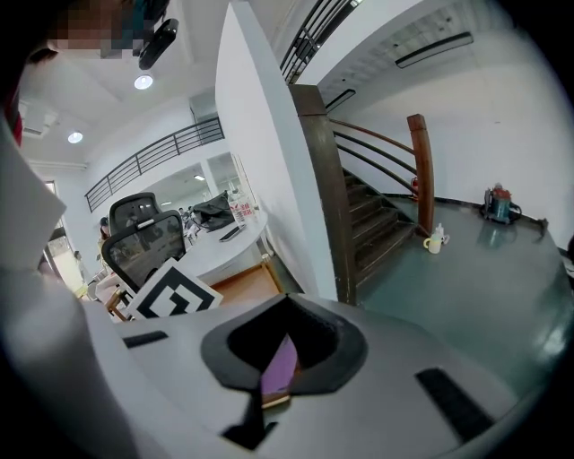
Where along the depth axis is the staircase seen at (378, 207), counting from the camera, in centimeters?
I'd say 137.8 centimeters.
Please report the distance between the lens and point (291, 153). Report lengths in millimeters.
Estimated at 413 millimeters.
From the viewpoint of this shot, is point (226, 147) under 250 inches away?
yes
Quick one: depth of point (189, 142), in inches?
It's about 118.0 inches away.
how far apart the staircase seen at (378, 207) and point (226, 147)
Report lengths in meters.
My estimate is 4.053 meters.
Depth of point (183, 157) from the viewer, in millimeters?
Depth: 3008 millimeters.
